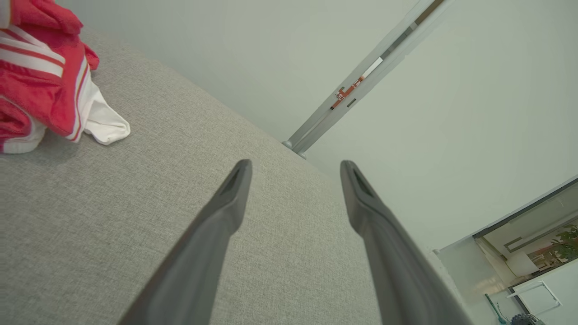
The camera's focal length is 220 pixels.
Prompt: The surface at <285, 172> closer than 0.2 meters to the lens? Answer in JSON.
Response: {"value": false}

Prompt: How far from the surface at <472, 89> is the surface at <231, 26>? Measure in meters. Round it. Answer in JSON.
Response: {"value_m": 0.74}

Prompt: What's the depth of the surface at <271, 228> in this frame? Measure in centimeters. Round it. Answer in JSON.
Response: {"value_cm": 27}

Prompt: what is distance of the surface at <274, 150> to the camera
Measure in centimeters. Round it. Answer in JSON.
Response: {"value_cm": 41}

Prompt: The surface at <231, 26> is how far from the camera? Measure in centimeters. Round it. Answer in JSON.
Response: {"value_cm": 59}

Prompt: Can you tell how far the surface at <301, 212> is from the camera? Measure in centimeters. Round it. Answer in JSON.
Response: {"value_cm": 33}

